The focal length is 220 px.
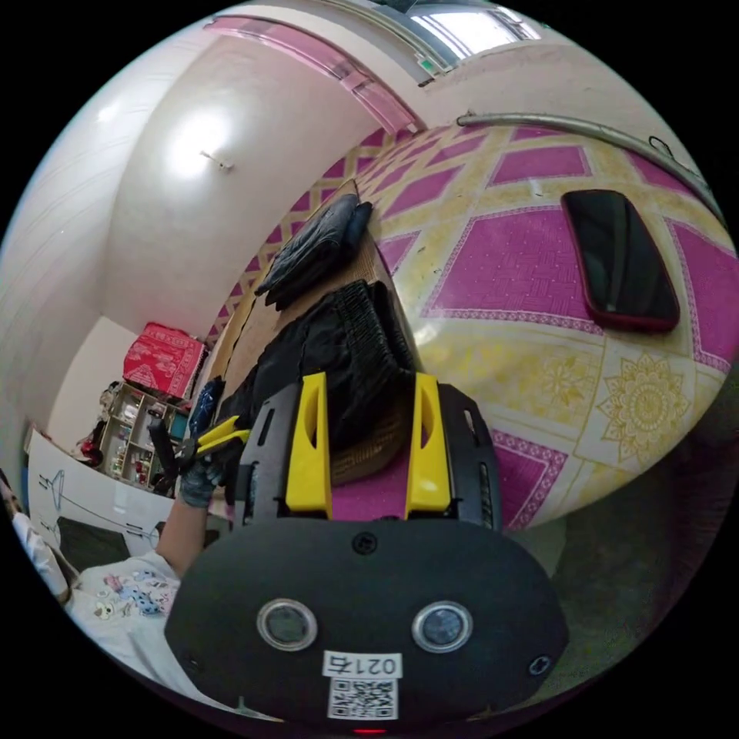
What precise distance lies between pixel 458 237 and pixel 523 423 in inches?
9.86

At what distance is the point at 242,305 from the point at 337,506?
208.8 centimetres

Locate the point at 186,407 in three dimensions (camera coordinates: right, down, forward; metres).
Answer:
(-2.446, 0.409, 2.243)

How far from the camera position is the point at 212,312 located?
225.2 cm

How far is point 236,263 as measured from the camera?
72.32 inches

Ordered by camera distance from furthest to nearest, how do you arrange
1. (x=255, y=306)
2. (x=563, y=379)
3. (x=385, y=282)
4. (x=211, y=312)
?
1. (x=211, y=312)
2. (x=255, y=306)
3. (x=385, y=282)
4. (x=563, y=379)

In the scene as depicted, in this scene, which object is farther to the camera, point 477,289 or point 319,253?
point 319,253

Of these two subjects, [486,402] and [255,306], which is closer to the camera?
[486,402]

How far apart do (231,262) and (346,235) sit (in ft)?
7.21

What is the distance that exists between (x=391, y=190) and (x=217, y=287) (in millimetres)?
2395

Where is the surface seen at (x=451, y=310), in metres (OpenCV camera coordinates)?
(0.083, -0.069, 0.214)

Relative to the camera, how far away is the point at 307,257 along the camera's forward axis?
0.41 m

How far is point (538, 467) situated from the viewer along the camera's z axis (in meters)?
0.11

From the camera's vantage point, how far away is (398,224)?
1.231 feet

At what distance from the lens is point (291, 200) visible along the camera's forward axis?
1451 millimetres

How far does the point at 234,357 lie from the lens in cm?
94.5

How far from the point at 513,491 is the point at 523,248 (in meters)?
0.23

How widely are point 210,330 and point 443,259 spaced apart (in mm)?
3214

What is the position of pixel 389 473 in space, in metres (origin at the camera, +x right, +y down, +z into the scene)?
(0.017, 0.090, 0.190)

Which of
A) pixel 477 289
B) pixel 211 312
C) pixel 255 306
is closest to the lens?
pixel 477 289

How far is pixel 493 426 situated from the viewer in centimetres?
14.6

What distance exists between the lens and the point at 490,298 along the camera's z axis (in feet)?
0.61
